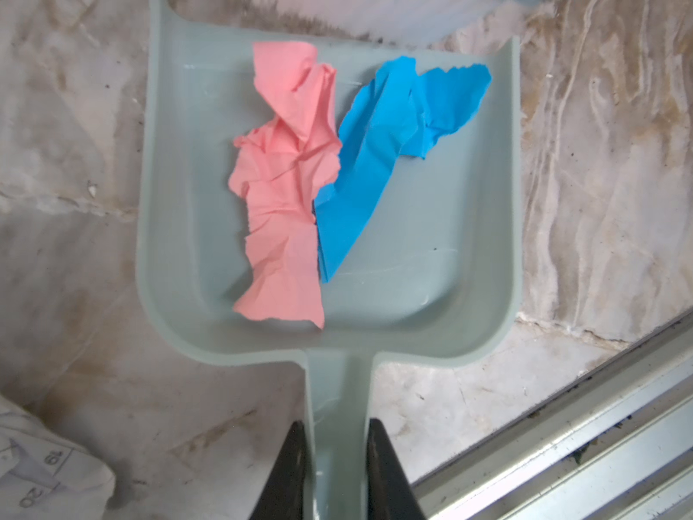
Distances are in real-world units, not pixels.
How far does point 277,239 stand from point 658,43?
179mm

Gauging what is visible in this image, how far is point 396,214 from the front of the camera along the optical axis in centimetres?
11.9

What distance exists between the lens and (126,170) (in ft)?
0.35

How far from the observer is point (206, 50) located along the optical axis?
108 mm

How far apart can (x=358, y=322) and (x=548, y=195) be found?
95 millimetres

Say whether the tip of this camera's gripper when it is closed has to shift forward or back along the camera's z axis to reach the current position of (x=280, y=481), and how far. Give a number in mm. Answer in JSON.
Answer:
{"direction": "back", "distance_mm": 25}

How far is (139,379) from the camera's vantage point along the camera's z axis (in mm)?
106

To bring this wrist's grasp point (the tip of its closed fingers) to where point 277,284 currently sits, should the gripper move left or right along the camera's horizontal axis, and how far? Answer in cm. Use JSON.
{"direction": "left", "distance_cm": 1.9}

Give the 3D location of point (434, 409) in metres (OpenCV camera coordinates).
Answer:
(0.037, 0.059, 0.123)

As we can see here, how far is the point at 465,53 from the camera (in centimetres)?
12.3

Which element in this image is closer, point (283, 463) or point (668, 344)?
point (283, 463)

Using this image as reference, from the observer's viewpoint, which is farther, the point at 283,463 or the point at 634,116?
the point at 634,116

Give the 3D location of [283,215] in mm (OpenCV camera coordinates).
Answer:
(-23, -14, 103)

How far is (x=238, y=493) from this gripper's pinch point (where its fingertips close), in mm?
54

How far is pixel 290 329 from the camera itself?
10.9 cm

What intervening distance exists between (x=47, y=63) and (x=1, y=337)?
94 mm

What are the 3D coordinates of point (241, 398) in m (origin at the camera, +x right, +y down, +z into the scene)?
(-0.042, 0.051, 0.111)

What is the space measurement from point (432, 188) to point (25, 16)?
0.16 meters

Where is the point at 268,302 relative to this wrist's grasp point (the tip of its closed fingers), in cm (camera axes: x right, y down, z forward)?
(-2.2, -4.1, 0.9)

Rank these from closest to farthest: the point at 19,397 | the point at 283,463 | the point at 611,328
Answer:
the point at 283,463 < the point at 19,397 < the point at 611,328

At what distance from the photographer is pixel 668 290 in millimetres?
138

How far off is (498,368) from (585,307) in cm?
4.7

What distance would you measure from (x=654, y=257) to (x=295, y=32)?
177 millimetres

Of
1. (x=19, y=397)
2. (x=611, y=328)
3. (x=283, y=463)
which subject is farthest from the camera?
(x=611, y=328)

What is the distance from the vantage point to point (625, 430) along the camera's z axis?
0.14 meters

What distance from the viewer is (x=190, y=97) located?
0.353ft

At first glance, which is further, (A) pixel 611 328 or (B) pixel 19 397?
(A) pixel 611 328
